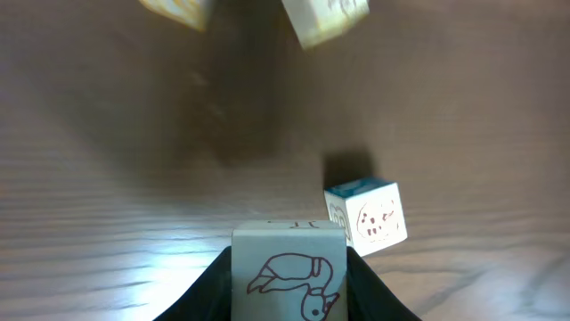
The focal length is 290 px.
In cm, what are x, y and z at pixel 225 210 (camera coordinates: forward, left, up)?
(15.6, 3.3, -2.7)

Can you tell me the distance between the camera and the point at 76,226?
138 millimetres

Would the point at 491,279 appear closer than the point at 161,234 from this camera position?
No

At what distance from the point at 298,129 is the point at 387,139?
0.193ft

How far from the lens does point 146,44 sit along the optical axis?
143 mm

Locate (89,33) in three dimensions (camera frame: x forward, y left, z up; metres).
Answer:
(0.136, 0.094, 0.061)

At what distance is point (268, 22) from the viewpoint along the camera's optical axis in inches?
6.23

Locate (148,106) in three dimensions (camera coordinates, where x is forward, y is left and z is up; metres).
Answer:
(0.144, 0.069, 0.027)

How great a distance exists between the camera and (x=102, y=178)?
0.140m

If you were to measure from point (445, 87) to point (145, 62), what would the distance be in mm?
183

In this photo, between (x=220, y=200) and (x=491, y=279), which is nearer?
(x=220, y=200)

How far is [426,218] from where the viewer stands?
0.191m

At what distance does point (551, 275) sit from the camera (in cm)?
22.6

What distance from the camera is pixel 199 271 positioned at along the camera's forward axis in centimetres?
15.4

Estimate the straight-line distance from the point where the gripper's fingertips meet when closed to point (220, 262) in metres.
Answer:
0.024

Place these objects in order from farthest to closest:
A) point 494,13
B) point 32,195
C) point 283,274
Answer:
point 494,13, point 32,195, point 283,274

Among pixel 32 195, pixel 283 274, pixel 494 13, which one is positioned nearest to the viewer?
pixel 283 274

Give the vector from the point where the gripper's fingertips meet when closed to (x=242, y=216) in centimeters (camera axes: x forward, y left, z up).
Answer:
(6.4, 2.3, 0.4)

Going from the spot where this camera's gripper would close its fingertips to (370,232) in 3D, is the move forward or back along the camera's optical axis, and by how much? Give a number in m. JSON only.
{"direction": "forward", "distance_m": 0.052}

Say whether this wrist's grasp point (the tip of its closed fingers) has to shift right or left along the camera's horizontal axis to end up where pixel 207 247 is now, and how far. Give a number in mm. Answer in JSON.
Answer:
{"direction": "left", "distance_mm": 41}

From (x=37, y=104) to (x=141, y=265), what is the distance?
90 mm

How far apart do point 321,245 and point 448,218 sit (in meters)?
0.158

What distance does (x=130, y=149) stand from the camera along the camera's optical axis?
0.143m

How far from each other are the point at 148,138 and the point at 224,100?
43 millimetres

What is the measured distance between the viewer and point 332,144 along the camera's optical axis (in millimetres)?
171

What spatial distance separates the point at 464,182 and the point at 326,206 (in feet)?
0.341

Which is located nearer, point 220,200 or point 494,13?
point 220,200
